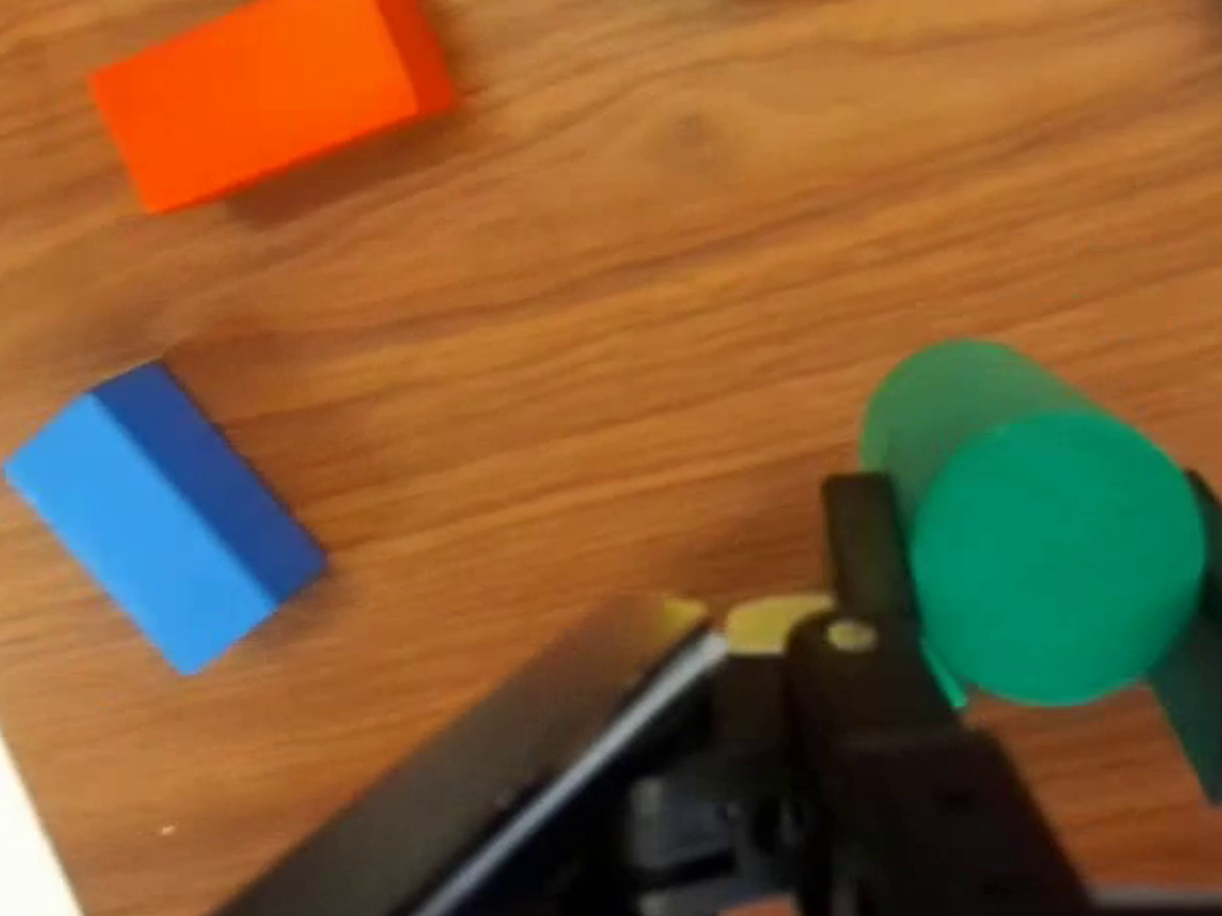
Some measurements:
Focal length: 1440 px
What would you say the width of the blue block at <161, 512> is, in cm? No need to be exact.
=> Approximately 4 cm.
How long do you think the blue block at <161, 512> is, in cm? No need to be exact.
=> Approximately 6 cm.
